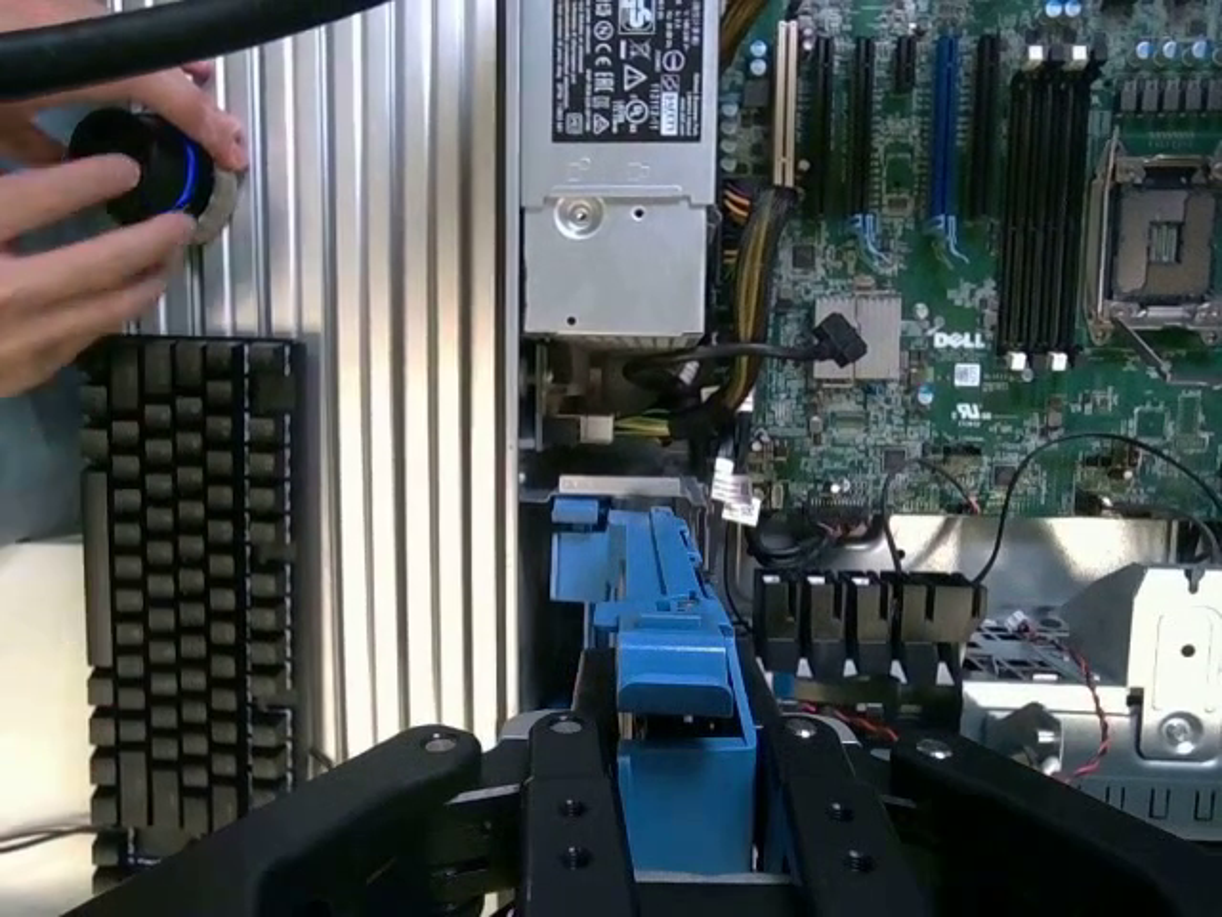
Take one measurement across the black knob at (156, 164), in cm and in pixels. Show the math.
True size ≈ 6.2 cm
Edges: (114, 221), (181, 132)
Size in pixels = √((181 - 114)² + (221 - 132)²) = 111 px
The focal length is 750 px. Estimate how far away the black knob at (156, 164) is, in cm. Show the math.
Distance from the camera = focal length × true size / size in pixels = 750 × 6.2 / 111 = 41.9 cm
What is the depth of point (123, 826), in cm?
43.9
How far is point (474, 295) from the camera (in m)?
0.428
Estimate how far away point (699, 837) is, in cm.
11.2
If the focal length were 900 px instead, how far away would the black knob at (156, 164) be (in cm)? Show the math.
Distance from the camera = focal length × true size / size in pixels = 900 × 6.2 / 111 = 50.3 cm
